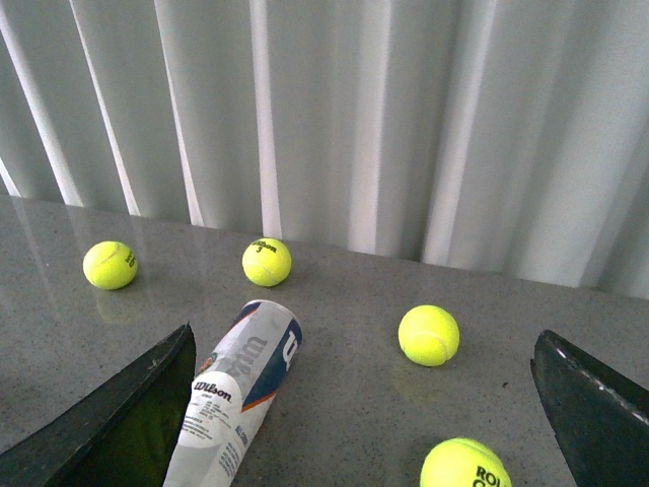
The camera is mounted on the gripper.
Checking the point at (509, 227) against the point at (446, 381), the farther from the camera turns out to be the point at (509, 227).
Between the can at (238, 401) and the point at (392, 419), the one lying at greater depth is the point at (392, 419).
Measured in 3D, the distance from the point at (76, 183) to the can at (238, 401) is 64 cm.
The camera is separated from the point at (591, 249) by 58 cm.
A straight line from the point at (509, 227) to the point at (591, 249) would be 11 cm long.
